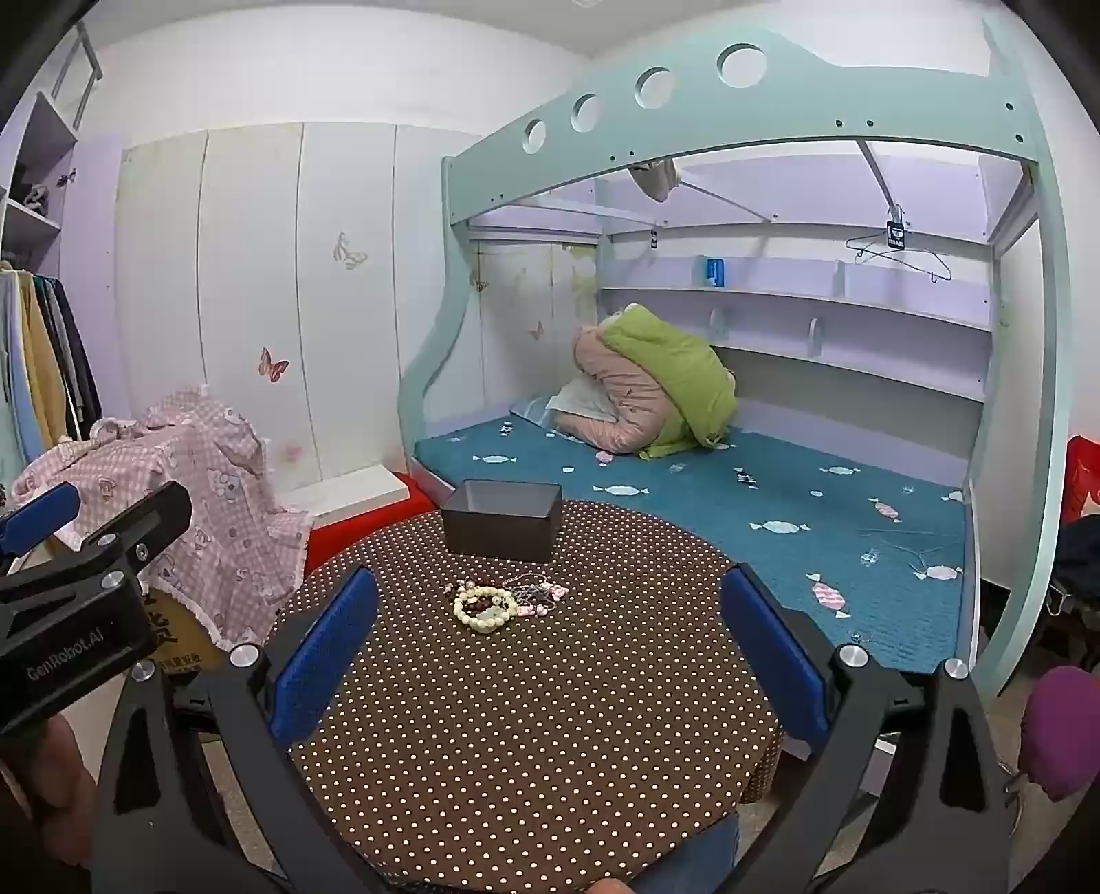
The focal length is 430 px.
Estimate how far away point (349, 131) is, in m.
1.189
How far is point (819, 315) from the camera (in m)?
1.342
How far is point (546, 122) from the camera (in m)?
0.993
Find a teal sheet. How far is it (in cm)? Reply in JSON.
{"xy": [834, 557], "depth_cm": 86.5}
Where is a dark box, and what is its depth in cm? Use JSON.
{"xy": [498, 520], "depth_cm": 51.4}
